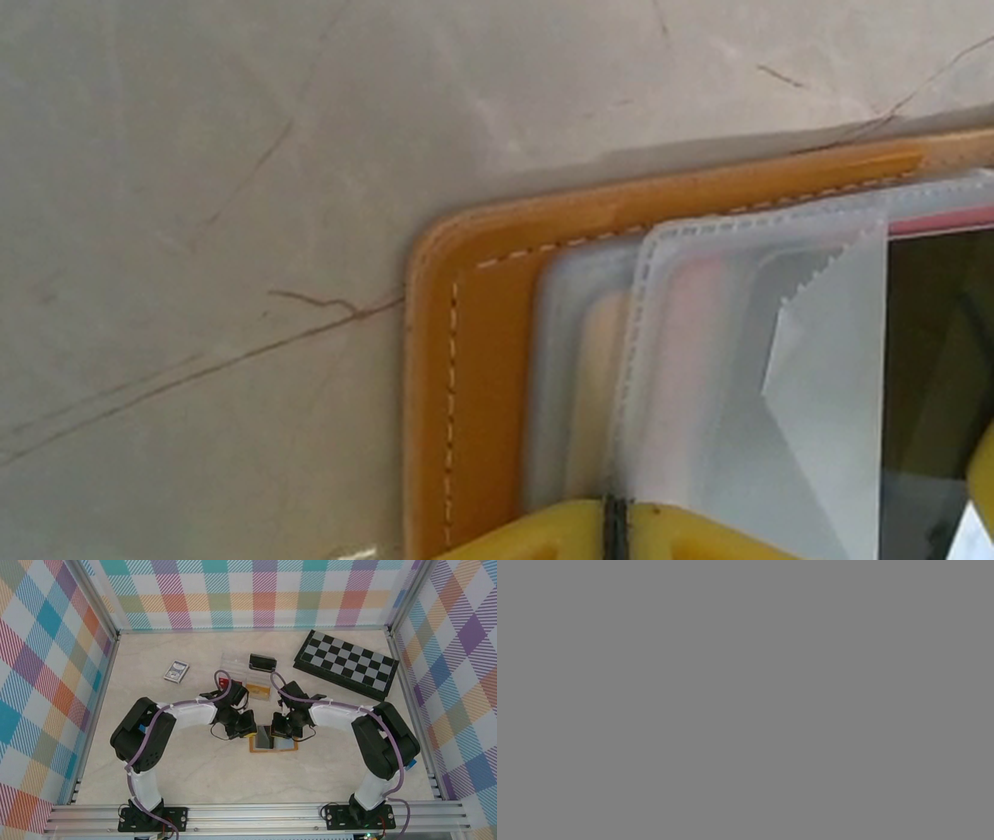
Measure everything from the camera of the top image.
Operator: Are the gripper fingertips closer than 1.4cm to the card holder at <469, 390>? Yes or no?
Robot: No
